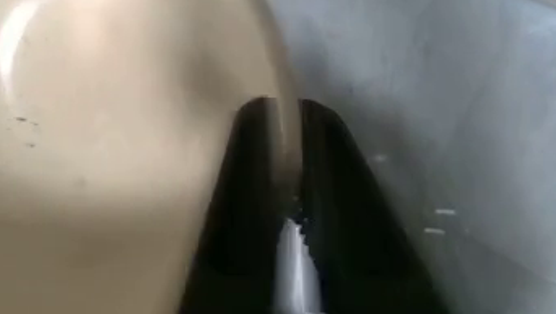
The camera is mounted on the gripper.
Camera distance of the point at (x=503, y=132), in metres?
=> Somewhere near 0.617 m.
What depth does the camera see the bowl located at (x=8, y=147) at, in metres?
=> About 0.172 m from the camera.
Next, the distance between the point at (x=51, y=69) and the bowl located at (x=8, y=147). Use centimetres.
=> About 3.0 cm apart.
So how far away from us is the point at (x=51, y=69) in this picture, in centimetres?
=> Looks like 17.0 cm.
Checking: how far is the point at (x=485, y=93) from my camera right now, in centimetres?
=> Maybe 61.7 cm.
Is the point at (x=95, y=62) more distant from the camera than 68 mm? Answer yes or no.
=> yes
